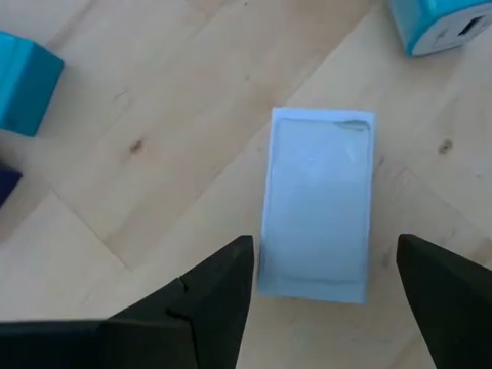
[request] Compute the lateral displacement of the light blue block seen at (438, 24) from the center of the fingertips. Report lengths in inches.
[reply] About 1.5 in right.
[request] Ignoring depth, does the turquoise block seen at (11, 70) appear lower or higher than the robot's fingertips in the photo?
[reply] In the photo, the turquoise block seen at (11, 70) appears higher than the robot's fingertips.
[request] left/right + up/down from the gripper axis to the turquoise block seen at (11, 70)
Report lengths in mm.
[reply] Move the gripper 117 mm left and 55 mm up.
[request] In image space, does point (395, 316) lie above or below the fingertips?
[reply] Point (395, 316) appears below the fingertips in the frame.
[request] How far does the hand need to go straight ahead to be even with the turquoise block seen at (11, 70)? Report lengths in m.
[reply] About 0.034 m.
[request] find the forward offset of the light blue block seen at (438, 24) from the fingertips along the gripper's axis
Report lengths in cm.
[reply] Looks like 2.7 cm.
